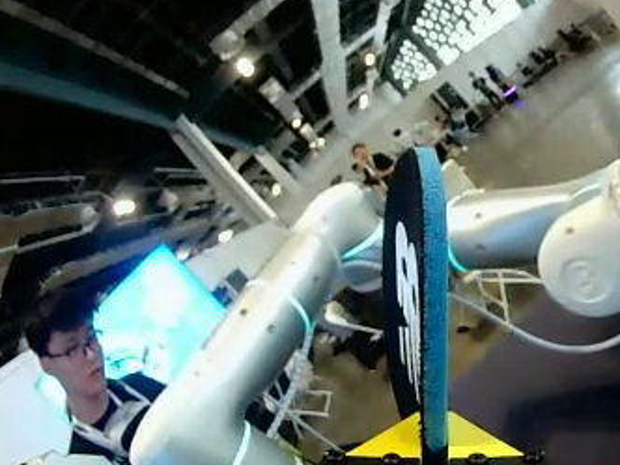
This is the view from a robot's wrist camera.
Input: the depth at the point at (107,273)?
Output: 7.178 m
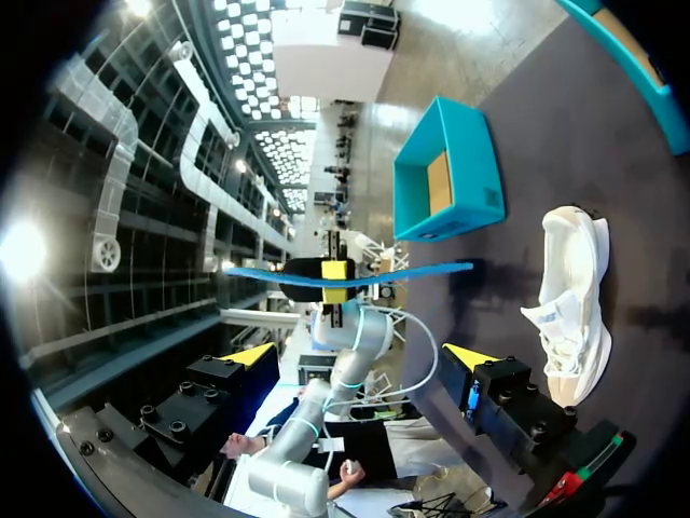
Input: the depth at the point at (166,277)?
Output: 4.151 m
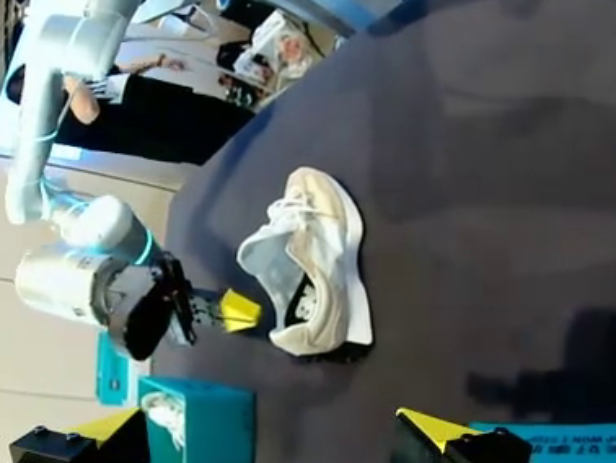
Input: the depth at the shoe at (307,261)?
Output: 0.404 m
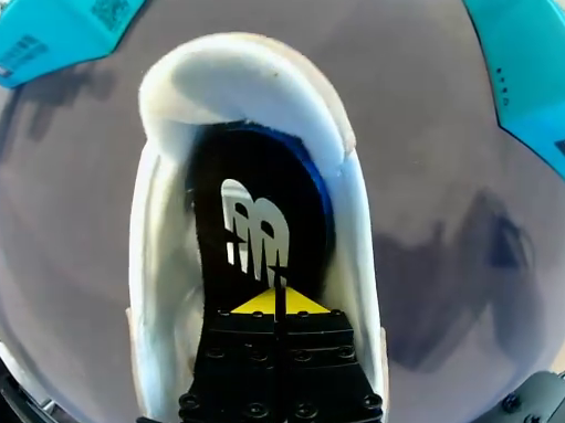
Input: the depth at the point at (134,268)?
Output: 0.071 m
